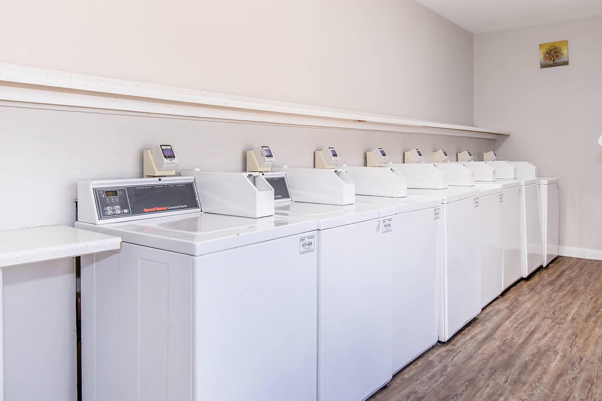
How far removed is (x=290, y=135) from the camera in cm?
299

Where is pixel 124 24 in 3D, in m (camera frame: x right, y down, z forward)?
(-0.80, -0.80, 2.04)

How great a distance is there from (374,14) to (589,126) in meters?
2.97

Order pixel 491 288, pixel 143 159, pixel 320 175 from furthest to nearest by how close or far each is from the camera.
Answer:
pixel 491 288, pixel 320 175, pixel 143 159

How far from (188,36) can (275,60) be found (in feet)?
2.28

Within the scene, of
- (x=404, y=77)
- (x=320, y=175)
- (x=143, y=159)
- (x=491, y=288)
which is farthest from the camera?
(x=404, y=77)

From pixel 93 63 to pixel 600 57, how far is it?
207 inches

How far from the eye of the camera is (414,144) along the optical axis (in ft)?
14.9

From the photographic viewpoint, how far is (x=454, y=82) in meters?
5.40

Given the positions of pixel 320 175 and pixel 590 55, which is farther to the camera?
pixel 590 55

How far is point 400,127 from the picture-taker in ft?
13.5

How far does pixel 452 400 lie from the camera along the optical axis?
232cm

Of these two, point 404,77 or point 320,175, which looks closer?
point 320,175

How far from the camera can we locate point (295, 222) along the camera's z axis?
1838 millimetres

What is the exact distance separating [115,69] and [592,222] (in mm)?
5256

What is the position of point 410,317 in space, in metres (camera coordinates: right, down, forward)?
(0.58, 0.62, 2.62)

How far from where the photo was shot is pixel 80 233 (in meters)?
1.64

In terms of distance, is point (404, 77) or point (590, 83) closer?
point (404, 77)

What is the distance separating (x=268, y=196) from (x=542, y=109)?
15.4 ft

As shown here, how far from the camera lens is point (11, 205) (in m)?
1.69

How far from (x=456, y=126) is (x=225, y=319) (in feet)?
12.4

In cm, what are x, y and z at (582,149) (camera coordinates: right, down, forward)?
(305, -57, 536)

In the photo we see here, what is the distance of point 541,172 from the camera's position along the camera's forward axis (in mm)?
5638
